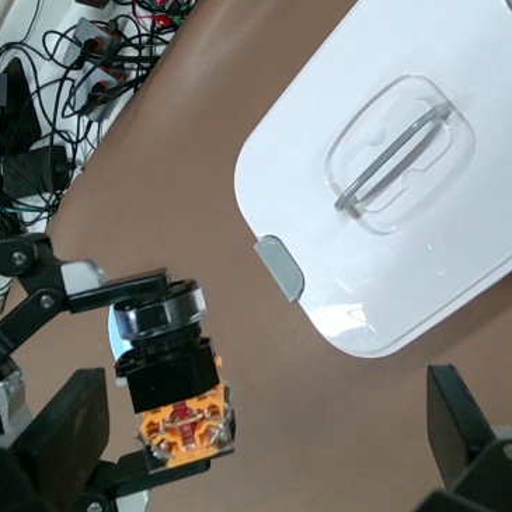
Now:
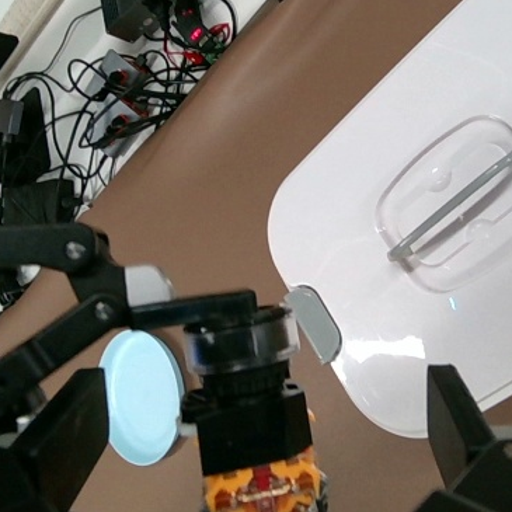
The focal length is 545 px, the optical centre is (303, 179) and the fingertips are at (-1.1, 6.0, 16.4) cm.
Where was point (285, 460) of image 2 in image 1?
[196, 396]
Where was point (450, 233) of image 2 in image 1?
[389, 182]
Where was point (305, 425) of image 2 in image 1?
[212, 370]
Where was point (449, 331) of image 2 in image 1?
[392, 267]
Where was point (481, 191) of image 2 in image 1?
[411, 143]
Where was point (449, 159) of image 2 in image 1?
[384, 115]
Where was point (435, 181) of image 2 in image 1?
[373, 136]
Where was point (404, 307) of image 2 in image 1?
[354, 249]
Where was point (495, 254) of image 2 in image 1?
[427, 198]
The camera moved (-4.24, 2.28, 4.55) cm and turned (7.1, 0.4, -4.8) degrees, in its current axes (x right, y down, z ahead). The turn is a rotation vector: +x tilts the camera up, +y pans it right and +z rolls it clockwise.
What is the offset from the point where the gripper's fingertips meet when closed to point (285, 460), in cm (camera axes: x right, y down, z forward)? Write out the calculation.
In image 1: (196, 396)
Lens distortion: small
Corrected for the turn = (196, 396) rotated by (-7.1, -0.4, 4.8) degrees = (164, 468)
Shift in x = 164 - 285 = -121 px
Pixels from centre = 164 - 303 = -139 px
Depth = (focal length × move right - pixels from centre × move ahead) / shift = (545 × (-4.24) - (-139) × 4.55) / (-121) = (-2310.8 - (-632.45)) / (-121) = -1678.35 / (-121) = 13.9 cm
Right of the camera = (x - centre x) × depth / focal length = (285 - 303) × 13.9 / 545 = -0.5 cm
Down from the camera = (y - centre y) × depth / focal length = (460 - 179) × 13.9 / 545 = 7.2 cm
From the fingertips = (right, down, depth) - fingertips = (-0.5, 7.2, 13.9) - (-1.1, 6.0, 16.4) = (0.6, 1.2, -2.5) cm
Between the fingers? maybe
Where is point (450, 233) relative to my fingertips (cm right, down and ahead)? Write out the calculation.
In image 1: (389, 182)
Lens distortion: small
Corrected for the turn = (389, 182) rotated by (-7.1, -0.4, 4.8) degrees = (382, 257)
Shift in x = 382 - 450 = -68 px
Pixels from centre = 382 - 303 = 79 px
Depth = (focal length × move right - pixels from centre × move ahead) / shift = (545 × (-4.24) - 79 × 4.55) / (-68) = (-2310.8 - 359.45) / (-68) = -2670.25 / (-68) = 39.3 cm
Right of the camera = (x - centre x) × depth / focal length = (450 - 303) × 39.3 / 545 = 10.6 cm
Down from the camera = (y - centre y) × depth / focal length = (233 - 179) × 39.3 / 545 = 3.9 cm
From the fingertips = (right, down, depth) - fingertips = (10.6, 3.9, 39.3) - (-1.1, 6.0, 16.4) = (11.7, -2.1, 22.9) cm
Between the fingers? no
